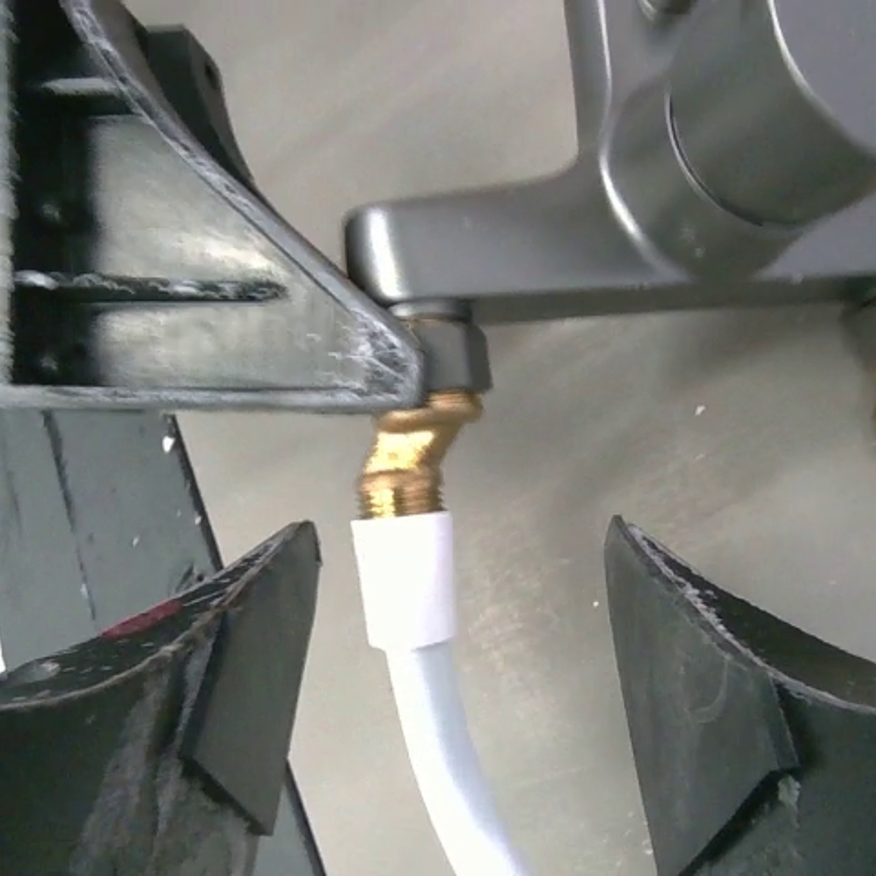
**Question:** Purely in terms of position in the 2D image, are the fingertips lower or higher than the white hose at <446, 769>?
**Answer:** The fingertips are higher in the 2D image.

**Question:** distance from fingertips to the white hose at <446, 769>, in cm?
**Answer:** It measures 5.3 cm.

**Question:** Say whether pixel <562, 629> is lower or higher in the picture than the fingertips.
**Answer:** Pixel <562, 629> is lower in the picture.

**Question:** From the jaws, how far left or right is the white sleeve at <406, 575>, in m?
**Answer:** Estimate: 0.013 m to the left.

